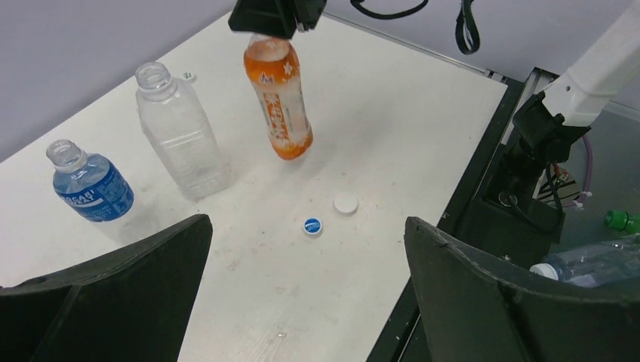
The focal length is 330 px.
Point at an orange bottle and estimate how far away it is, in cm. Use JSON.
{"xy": [272, 64], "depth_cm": 35.9}
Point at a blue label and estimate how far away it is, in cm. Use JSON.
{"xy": [103, 201], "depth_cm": 38.2}
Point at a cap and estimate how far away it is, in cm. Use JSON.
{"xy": [616, 219], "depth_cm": 49.9}
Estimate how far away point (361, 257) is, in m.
0.493
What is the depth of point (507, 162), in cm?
56.6
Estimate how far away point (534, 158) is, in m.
0.516
